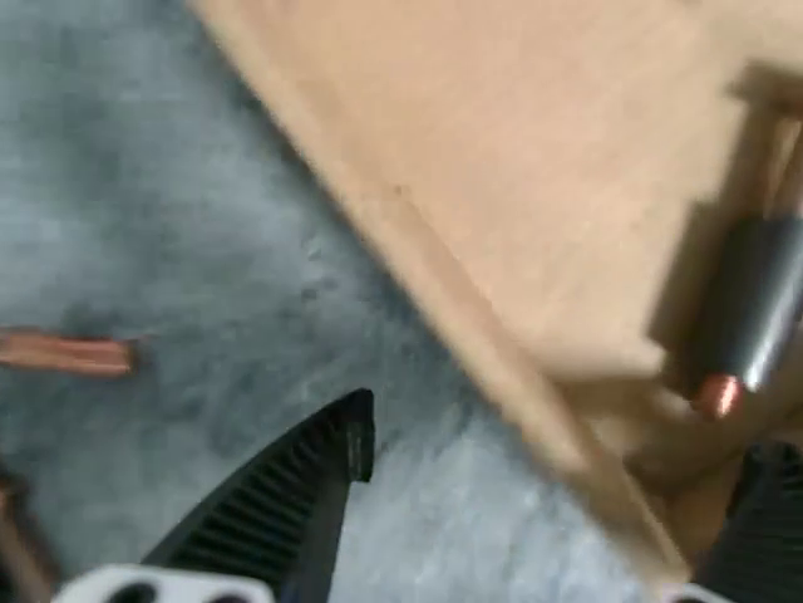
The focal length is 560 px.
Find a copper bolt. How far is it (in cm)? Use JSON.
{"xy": [720, 392], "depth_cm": 12.7}
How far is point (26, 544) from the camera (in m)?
0.153
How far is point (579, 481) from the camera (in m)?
0.110
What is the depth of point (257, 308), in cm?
14.5
